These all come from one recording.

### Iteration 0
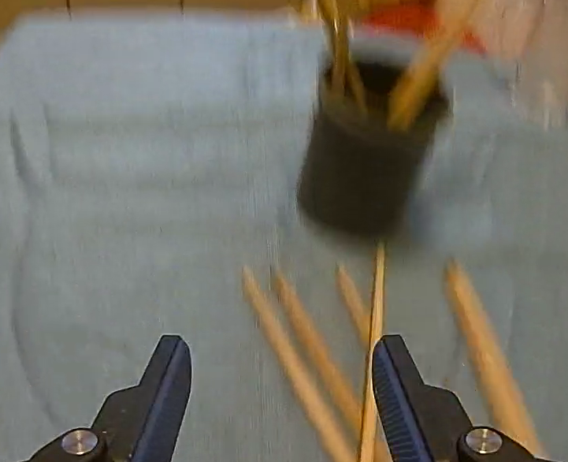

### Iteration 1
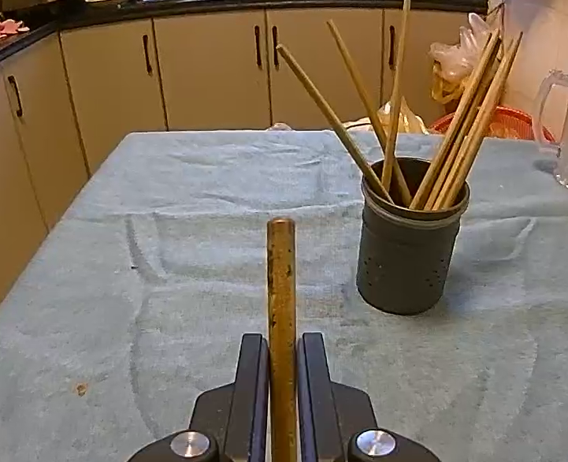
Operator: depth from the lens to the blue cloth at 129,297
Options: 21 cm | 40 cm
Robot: 40 cm
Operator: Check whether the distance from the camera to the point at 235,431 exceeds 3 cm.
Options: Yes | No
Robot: Yes
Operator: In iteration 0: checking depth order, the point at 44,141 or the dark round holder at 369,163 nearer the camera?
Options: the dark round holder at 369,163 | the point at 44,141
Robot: the dark round holder at 369,163
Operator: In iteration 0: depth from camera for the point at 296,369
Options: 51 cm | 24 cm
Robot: 24 cm
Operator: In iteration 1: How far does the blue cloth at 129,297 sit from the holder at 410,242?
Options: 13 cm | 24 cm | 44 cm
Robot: 24 cm
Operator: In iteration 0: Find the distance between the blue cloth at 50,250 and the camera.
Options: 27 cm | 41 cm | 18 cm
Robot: 27 cm
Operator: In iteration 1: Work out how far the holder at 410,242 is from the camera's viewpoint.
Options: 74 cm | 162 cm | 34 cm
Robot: 34 cm
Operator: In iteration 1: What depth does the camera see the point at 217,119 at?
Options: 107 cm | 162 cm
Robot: 162 cm
